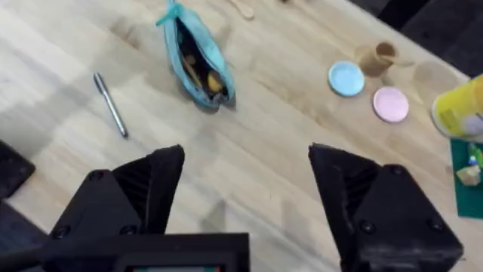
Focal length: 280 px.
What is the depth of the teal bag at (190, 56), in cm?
52.6
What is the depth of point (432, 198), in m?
0.559
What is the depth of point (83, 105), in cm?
53.6
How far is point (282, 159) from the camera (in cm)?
54.8
